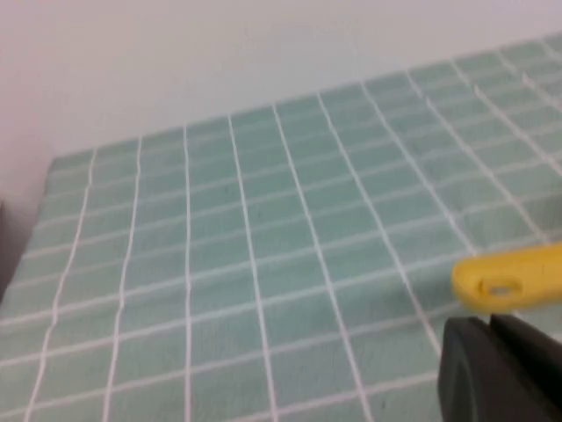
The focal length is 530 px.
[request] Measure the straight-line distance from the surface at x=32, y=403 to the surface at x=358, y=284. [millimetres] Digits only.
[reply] 223
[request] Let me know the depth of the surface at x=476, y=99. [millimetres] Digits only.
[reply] 539
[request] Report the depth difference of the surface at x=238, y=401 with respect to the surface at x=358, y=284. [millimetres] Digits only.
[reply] -56
